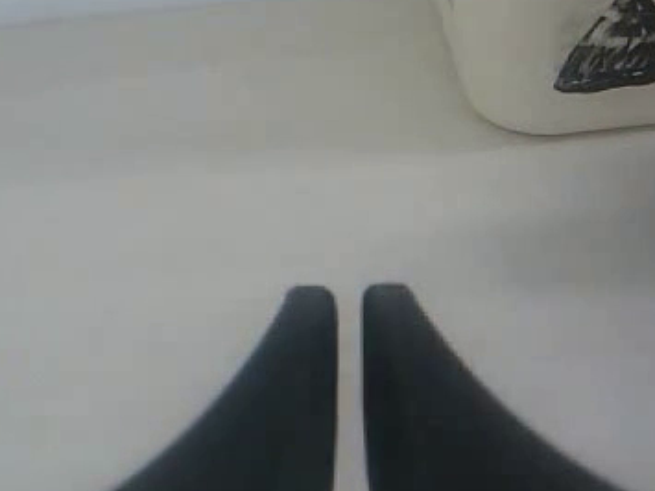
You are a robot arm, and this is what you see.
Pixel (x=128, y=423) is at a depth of 14 in.
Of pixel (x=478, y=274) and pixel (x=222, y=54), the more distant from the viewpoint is pixel (x=222, y=54).
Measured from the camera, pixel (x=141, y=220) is 18 in away.
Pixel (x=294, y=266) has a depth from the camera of 17 in.
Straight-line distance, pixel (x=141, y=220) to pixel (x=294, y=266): 4 in.
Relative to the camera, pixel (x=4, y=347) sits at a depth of 16 in.
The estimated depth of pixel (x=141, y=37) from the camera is 25 in.
